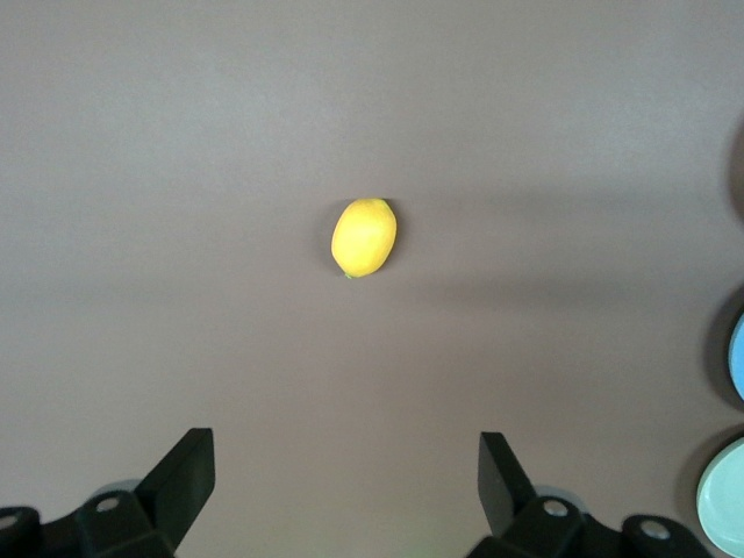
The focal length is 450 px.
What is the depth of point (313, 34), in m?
0.453
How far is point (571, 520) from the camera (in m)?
0.101
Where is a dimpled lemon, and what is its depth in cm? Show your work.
Pixel: (363, 241)
Opposite edges: (363, 199), (363, 276)
Apparent size = 276 − 199 = 77 px
True size ≈ 7.9 cm
Distance = focal length × true size / apparent size = 450 × 7.9 / 77 = 46.2 cm
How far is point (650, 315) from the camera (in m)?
0.519
